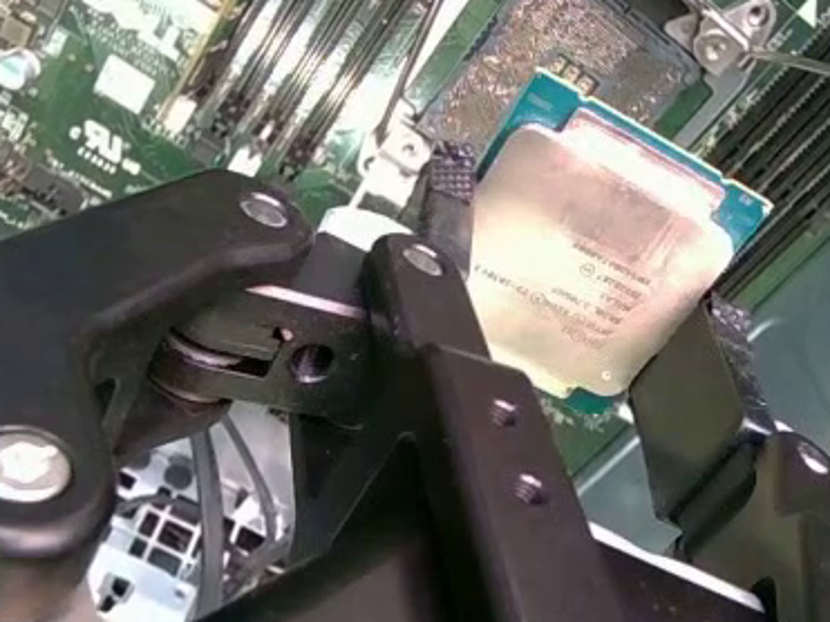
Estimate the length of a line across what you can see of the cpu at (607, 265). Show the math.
True span ≈ 4.1 cm
Edges: (474, 188), (686, 312)
Span in pixels = √((686 - 474)² + (312 - 188)²) = 246 px
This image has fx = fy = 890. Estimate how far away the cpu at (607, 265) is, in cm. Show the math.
Distance from the camera = focal length × true span / span in pixels = 890 × 4.1 / 246 = 14.8 cm
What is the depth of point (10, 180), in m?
0.254
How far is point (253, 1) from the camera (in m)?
0.222
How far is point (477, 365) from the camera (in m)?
0.093
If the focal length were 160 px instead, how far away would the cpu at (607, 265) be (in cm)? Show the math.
Distance from the camera = focal length × true span / span in pixels = 160 × 4.1 / 246 = 2.7 cm
